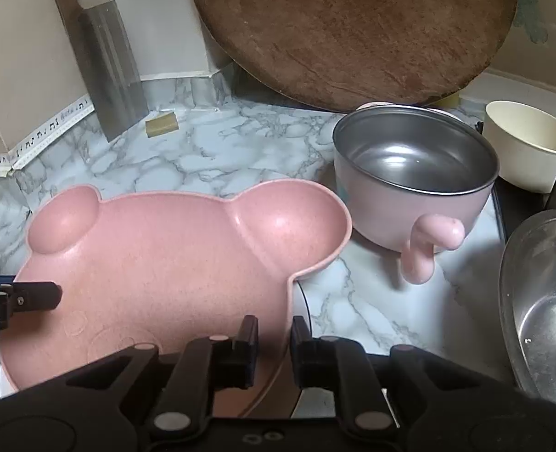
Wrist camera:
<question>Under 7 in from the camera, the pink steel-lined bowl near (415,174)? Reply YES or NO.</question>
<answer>NO.</answer>
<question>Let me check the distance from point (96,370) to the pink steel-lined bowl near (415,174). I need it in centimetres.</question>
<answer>27.1 cm.</answer>
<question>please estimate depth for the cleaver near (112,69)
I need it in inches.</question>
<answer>16.3 in.</answer>
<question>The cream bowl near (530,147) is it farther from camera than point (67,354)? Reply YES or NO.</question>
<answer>YES.</answer>
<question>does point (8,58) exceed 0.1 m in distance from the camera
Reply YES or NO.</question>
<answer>YES.</answer>
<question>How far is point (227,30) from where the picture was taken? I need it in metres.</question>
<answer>0.374 m.</answer>
